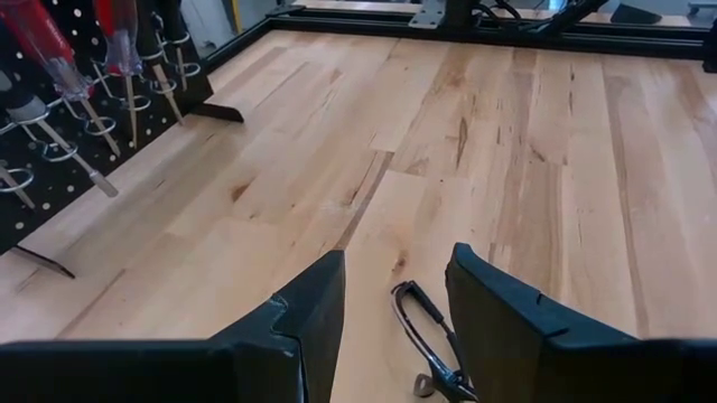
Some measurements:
[request] Which half of a mirrored copy of this photo contains the part of the peg board seen at x=61, y=183, left or right?
[reply] Right
[request] To keep the part of the peg board seen at x=61, y=183 in the shot while discarding one half, right or left, which half goes?
[reply] Right
[request] To spot the silver shaft seen at x=98, y=178 near the beginning of an edge-to-edge sweep of the photo, should the sweep begin at the left or right edge?
[reply] Left
[request] Which border of the image, right or left, is nearer to the silver shaft seen at x=98, y=178?
[reply] Left
